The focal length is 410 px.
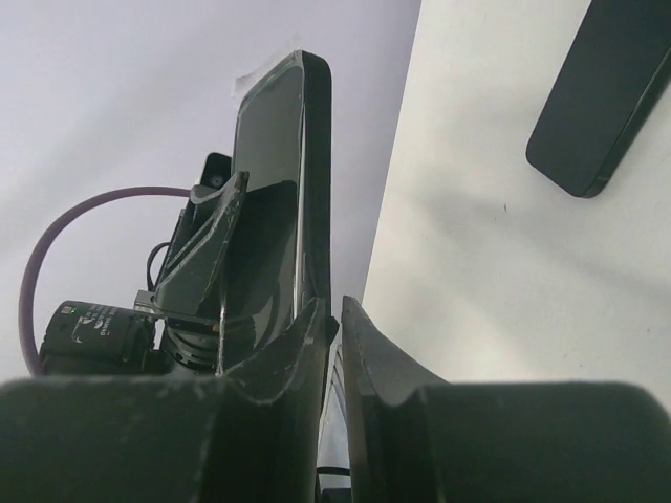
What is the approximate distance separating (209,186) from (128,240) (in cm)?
40.1

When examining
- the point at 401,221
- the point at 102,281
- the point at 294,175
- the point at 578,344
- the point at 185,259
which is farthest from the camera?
the point at 102,281

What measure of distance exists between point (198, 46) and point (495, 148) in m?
0.46

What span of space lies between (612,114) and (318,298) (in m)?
0.19

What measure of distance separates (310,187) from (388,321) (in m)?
0.39

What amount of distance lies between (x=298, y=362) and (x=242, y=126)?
0.16m

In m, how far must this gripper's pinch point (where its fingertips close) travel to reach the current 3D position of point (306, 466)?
0.07

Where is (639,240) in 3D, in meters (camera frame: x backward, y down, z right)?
(-0.196, -0.008, 0.147)

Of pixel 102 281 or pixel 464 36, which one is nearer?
pixel 464 36

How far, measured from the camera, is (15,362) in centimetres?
63.5

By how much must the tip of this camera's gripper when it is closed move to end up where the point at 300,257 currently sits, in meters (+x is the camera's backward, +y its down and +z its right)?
(-0.009, -0.017, -0.013)

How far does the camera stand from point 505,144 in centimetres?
31.4

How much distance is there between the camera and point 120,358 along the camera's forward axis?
0.26 metres

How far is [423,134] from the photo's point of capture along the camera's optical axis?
48.2cm

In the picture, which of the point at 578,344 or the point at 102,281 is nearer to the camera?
the point at 578,344

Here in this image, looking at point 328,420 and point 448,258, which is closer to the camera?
point 448,258

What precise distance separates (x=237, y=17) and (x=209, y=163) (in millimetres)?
387

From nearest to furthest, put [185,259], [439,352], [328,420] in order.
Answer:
[185,259]
[439,352]
[328,420]

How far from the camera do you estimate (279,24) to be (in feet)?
1.92

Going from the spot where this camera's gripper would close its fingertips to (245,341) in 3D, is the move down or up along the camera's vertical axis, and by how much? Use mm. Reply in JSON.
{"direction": "down", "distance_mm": 23}

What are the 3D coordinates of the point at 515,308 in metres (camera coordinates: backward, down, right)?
(-0.283, 0.036, 0.124)

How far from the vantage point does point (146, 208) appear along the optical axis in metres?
0.62

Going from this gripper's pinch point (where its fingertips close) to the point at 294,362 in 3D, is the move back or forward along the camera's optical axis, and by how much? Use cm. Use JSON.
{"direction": "back", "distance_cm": 6.2}

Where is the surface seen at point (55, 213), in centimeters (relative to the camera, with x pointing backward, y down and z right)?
(-59.1, -6.4, -41.1)

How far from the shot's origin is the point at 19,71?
538mm

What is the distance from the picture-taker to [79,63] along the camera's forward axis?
551mm

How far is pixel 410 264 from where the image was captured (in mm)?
476
